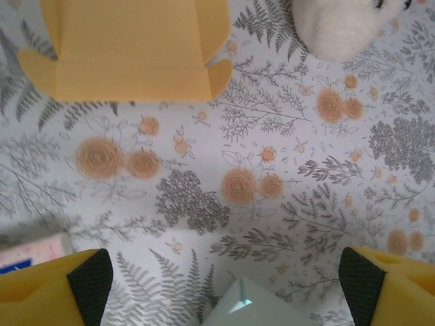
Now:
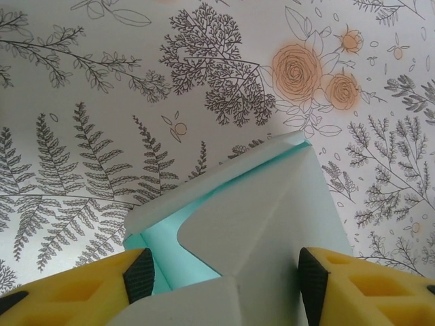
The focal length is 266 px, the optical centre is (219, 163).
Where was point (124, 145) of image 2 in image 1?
[148, 267]
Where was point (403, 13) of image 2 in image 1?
[297, 123]
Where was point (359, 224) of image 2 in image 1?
[304, 264]
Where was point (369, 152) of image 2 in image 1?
[298, 217]
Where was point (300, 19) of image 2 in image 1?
[232, 154]
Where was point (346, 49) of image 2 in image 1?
[266, 160]
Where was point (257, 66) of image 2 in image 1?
[213, 192]
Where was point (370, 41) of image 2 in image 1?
[281, 149]
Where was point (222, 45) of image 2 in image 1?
[190, 189]
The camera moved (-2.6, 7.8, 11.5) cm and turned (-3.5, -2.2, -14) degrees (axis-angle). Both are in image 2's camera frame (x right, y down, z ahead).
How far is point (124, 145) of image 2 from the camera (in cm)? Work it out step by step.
Match in image 1: (148, 267)
Lens distortion: small
Corrected for the turn = (148, 267) rotated by (3.5, 2.2, 14) degrees = (140, 230)
Parallax in y = 230 - 145 = 85 px
Pixels from centre = 230 - 163 = 67 px
Depth = (focal length * move down - pixels from centre * move ahead) / parallax = (266 * 7.8 - 67 * 11.5) / 85 = (2074.8 - 770.5) / 85 = 1304.3 / 85 = 15.3 cm
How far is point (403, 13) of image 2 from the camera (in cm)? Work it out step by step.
Match in image 1: (297, 123)
Lens distortion: small
Corrected for the turn = (297, 123) rotated by (3.5, 2.2, 14) degrees = (318, 128)
Parallax in y = 128 - 13 = 115 px
Pixels from centre = 128 - 163 = -35 px
Depth = (focal length * move down - pixels from centre * move ahead) / parallax = (266 * 7.8 - (-35) * 11.5) / 115 = (2074.8 - (-402.5)) / 115 = 2477.3 / 115 = 21.5 cm
